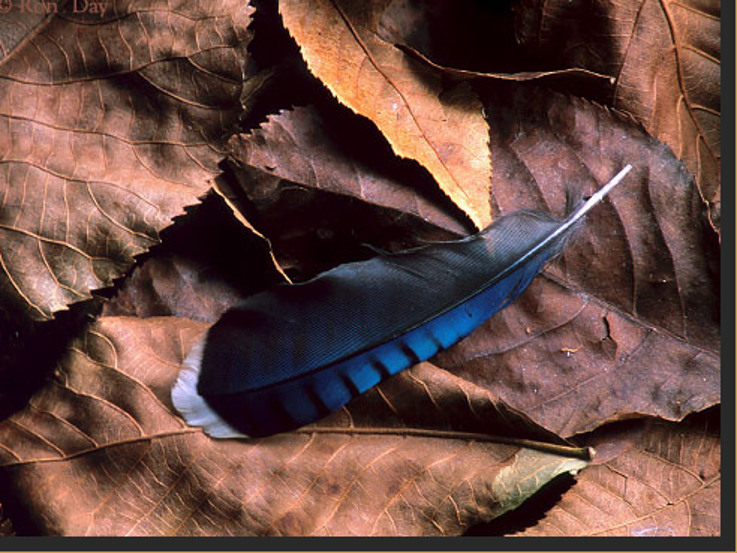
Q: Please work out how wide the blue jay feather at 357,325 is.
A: about 0.017 metres
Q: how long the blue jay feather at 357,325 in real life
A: about 0.073 metres
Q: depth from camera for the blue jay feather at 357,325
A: about 0.164 metres
